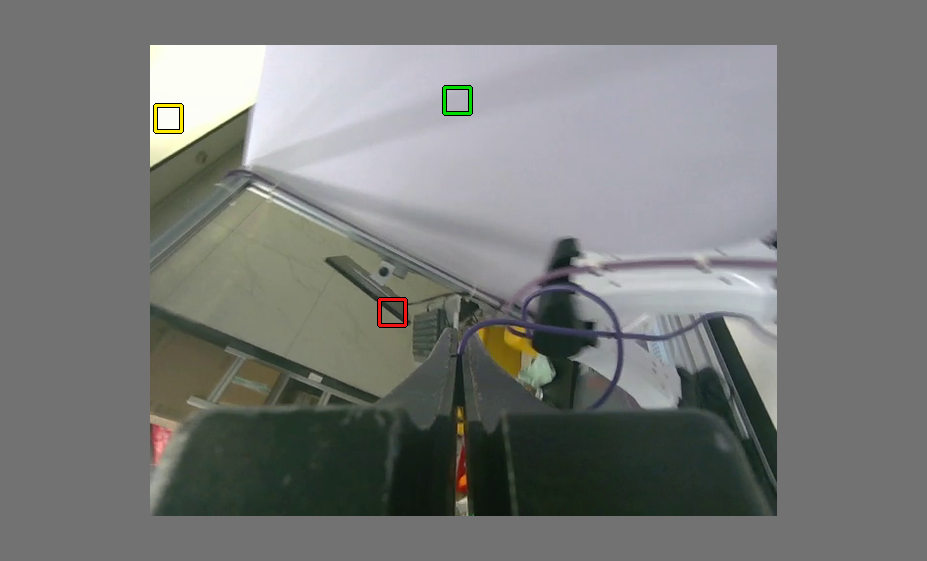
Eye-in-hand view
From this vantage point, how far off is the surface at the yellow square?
264.4 cm
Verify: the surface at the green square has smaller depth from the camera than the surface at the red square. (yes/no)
yes
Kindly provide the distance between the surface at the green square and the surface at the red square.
40.8 cm
